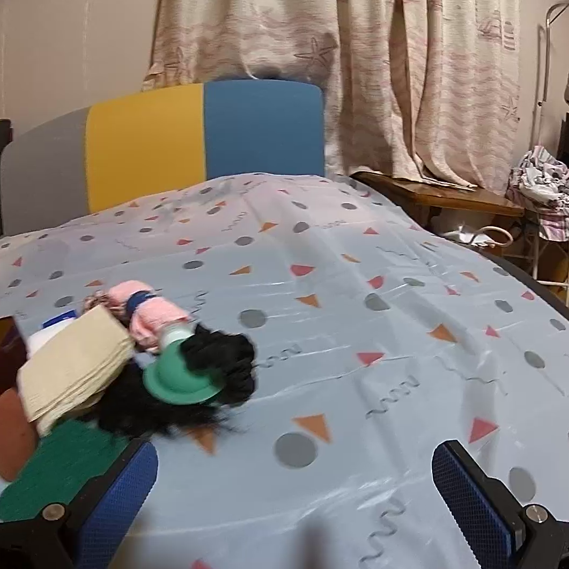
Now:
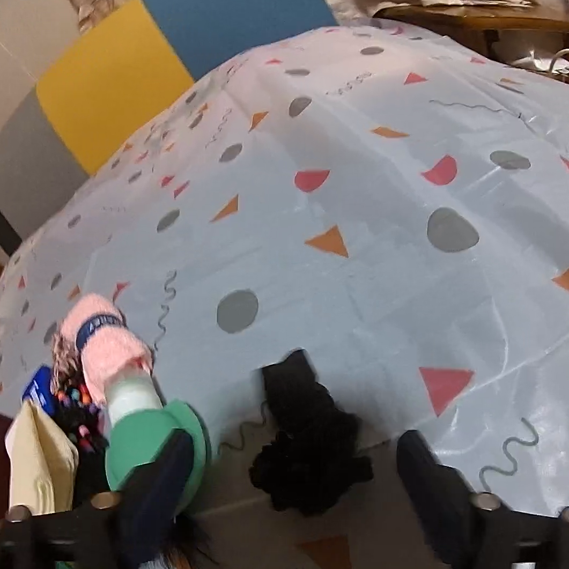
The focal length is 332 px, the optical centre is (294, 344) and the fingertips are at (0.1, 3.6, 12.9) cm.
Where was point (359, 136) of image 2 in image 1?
[335, 254]
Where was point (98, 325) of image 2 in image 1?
[154, 296]
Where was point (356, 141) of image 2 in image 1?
[333, 256]
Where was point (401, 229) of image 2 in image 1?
[351, 300]
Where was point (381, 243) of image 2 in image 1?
[339, 304]
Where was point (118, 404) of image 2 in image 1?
[179, 333]
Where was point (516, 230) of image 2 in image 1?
[410, 312]
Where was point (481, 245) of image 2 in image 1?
[391, 311]
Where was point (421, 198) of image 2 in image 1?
[363, 289]
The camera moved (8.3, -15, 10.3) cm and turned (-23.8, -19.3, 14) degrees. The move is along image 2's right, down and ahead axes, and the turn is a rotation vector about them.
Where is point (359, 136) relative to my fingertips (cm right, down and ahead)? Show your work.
In image 1: (335, 254)
Lens distortion: too large to triangulate
Estimated depth ≈ 21.5 cm
Right of the camera ≈ 5.0 cm
Down from the camera ≈ -16.1 cm
From the fingertips = (right, down, depth) - fingertips = (5.0, -16.1, 21.5) - (0.1, 3.6, 12.9) = (4.9, -19.7, 8.6) cm
Would closing now pinch that exact spot? no
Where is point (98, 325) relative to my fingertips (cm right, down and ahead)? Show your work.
In image 1: (154, 296)
Lens distortion: large, but it has little effect on this depth
Without the rotation = (154, 296) rotated by (23.8, 19.3, -14) degrees = (239, 175)
Shift in y = 175 - 325 = -150 px
Pixels from centre = 175 - 344 = -169 px
Depth = (focal length * move down - pixels from centre * move ahead) / shift = (332 * (-15) - (-169) * 10.3) / (-150) = (-4980 - (-1740.7)) / (-150) = -3239.3 / (-150) = 21.6 cm
Right of the camera ≈ -14.6 cm
Down from the camera ≈ -1.4 cm
From the fingertips = (right, down, depth) - fingertips = (-14.6, -1.4, 21.6) - (0.1, 3.6, 12.9) = (-14.7, -5.0, 8.7) cm
Would closing now pinch that exact spot? no
